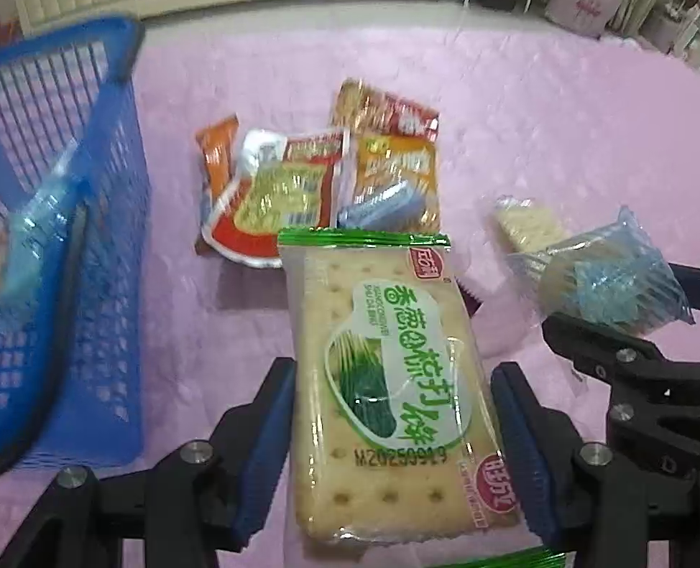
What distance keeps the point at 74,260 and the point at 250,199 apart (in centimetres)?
15.7

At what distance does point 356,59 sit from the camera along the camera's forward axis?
1.355ft

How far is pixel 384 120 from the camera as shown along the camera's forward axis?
31.7 cm

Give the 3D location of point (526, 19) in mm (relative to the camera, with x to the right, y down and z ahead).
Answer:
(689, -1059, 1426)

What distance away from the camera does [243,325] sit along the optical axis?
0.264m

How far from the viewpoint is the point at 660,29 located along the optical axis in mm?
1400

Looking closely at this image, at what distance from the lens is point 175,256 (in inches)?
11.41

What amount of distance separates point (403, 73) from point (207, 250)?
267mm

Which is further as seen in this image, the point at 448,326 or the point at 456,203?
the point at 456,203

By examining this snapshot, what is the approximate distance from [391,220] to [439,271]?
115 millimetres

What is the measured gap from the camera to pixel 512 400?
0.334 feet

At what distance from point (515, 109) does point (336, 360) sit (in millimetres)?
365

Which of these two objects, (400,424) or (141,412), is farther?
(141,412)

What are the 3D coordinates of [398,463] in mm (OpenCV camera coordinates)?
(12, 46, 105)

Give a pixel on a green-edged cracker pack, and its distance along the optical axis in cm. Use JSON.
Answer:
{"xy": [394, 388], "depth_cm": 11.8}

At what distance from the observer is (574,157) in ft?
1.184

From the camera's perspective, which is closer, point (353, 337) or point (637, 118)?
point (353, 337)

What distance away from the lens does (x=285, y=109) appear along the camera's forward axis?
36.7 centimetres
